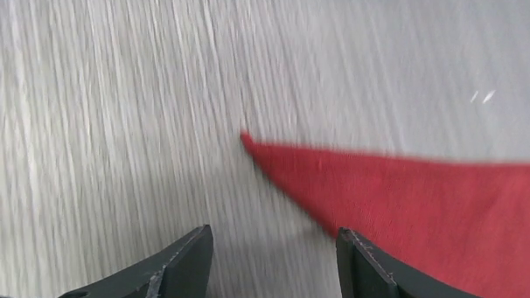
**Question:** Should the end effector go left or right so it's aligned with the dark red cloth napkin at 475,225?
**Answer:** Right.

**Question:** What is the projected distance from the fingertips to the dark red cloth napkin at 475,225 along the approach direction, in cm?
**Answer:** Roughly 4.9cm.

